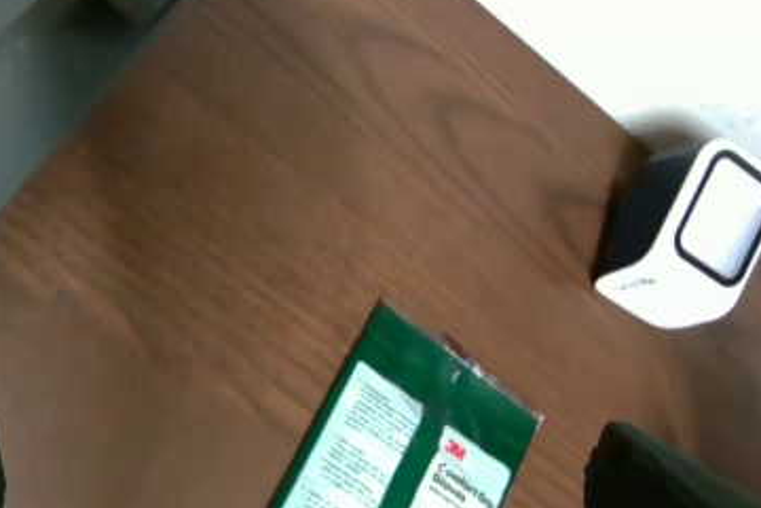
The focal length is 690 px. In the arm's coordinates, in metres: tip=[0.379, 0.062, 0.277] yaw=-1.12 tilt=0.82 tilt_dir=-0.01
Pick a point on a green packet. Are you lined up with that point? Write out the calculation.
Green packet: pixel (394, 485)
Going straight down, the gripper lands at: (45, 410)
Gap right in the picture ≈ 0.197 m
Gap up in the picture ≈ -0.041 m
Picture right, in the arm's axes = (cos(yaw), sin(yaw)) = (cos(-1.12), sin(-1.12)) = (0.436, -0.900)
Picture up, in the arm's axes = (-sin(yaw), cos(yaw)) = (0.900, 0.436)
Move = gap right × picture right + gap up × picture up = 0.197 × (0.436, -0.900) + (-0.041) × (0.900, 0.436) = (0.049, -0.195) m
New position = tip + move = (0.379, 0.062) + (0.049, -0.195) = (0.428, -0.133) m
Length of the move = √(0.049² + (-0.195)²) = 0.201 m
Lined up (within 0.02 m)? 0.201 ≥ 0.02, so no
